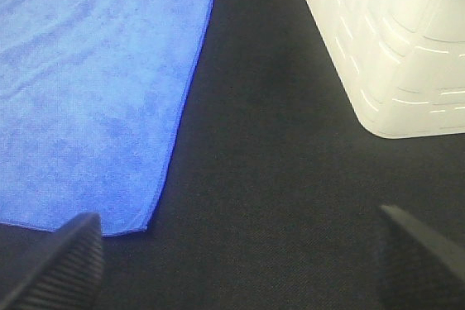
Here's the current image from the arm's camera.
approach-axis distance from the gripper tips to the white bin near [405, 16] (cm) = 23.8
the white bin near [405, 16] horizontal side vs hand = right
